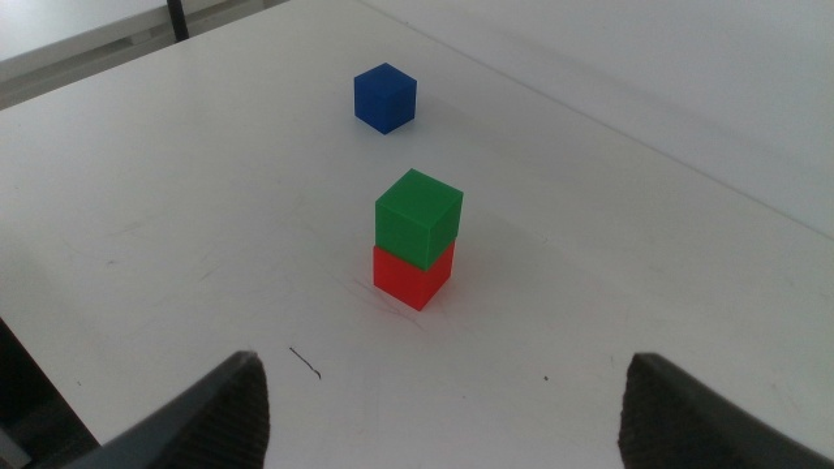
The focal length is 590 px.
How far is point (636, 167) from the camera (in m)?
0.68
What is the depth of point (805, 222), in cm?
63.1
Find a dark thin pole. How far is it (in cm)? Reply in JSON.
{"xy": [177, 20], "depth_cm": 81.4}
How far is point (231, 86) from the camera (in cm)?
73.9
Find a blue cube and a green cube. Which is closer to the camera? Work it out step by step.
Blue cube: pixel (383, 85), depth ≈ 67.5 cm
Green cube: pixel (418, 206), depth ≈ 45.1 cm
Depths: 45.1 < 67.5
Answer: green cube
